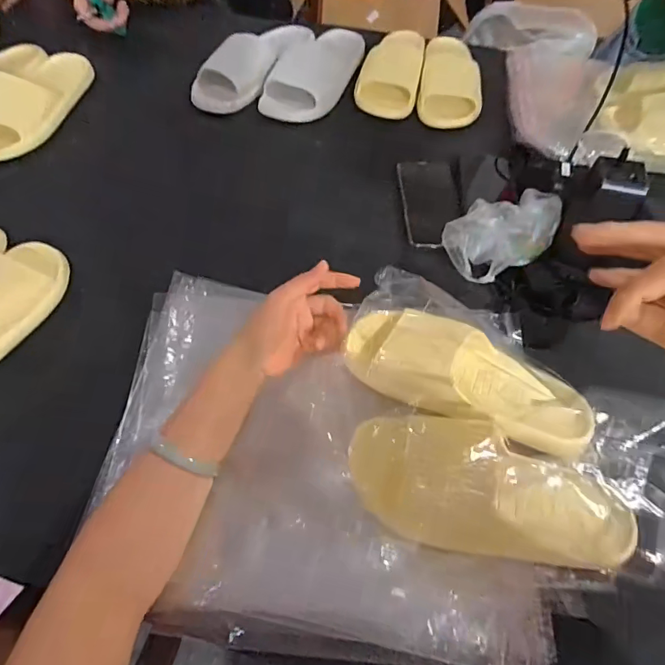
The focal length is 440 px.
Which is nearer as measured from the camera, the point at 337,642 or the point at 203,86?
the point at 337,642

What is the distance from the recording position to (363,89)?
0.726m

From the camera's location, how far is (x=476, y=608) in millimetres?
357

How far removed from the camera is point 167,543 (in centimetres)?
35.7

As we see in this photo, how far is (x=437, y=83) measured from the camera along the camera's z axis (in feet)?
2.381

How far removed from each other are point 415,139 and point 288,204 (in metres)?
0.245

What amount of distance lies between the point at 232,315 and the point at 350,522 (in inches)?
9.87

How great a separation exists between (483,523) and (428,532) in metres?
0.051

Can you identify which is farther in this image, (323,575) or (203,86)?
(203,86)

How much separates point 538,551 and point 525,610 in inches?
1.87

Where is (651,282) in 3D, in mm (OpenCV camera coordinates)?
(163, -26, 226)

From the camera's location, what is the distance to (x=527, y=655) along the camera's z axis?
0.338 metres

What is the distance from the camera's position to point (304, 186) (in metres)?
0.621

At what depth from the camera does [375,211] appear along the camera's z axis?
23.45 inches

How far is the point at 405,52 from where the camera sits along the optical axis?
763 mm

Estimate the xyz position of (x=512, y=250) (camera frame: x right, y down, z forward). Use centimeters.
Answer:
(20.3, -9.3, 49.9)

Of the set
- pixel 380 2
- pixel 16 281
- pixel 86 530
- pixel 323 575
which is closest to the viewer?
pixel 86 530

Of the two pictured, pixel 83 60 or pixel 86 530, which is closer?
pixel 86 530

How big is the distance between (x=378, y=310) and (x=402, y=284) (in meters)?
0.038

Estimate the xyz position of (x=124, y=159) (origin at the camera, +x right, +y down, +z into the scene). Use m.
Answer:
(-0.362, -0.301, 0.769)

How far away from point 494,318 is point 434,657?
1.081 ft

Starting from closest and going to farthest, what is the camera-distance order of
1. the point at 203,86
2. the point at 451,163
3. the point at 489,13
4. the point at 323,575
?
the point at 323,575, the point at 451,163, the point at 203,86, the point at 489,13

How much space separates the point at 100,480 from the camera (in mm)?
408
